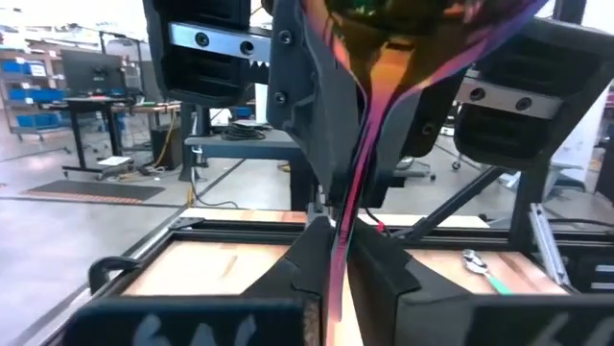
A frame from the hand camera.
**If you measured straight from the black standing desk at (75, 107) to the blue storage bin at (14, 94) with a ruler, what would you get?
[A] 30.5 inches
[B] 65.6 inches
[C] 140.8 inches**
B

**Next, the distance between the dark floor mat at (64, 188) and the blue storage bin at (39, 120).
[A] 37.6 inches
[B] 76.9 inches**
B

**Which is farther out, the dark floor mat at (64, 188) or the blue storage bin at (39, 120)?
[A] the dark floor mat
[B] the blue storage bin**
B

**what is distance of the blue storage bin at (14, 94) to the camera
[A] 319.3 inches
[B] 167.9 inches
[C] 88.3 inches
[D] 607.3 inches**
B

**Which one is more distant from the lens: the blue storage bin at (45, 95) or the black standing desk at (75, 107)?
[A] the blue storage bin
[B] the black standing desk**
A

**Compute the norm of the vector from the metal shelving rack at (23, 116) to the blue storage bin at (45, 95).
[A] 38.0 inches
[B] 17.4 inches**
B

